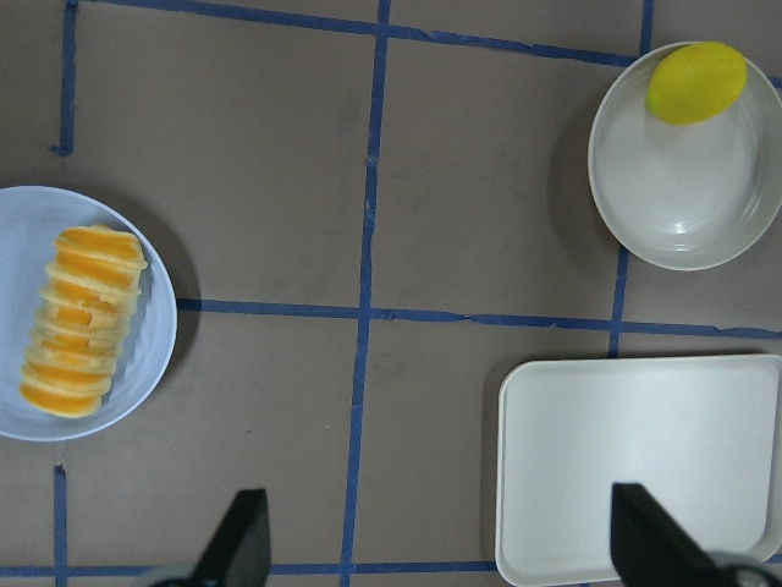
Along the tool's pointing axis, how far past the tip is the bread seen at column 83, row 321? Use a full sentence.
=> Counting only the direction the gripper points, the bread seen at column 83, row 321 is ahead of the jaw tips by 26.5cm.
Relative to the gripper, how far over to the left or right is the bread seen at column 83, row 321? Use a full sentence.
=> The lateral shift required before the jaws line up with the bread seen at column 83, row 321 is 24.4cm to the left.
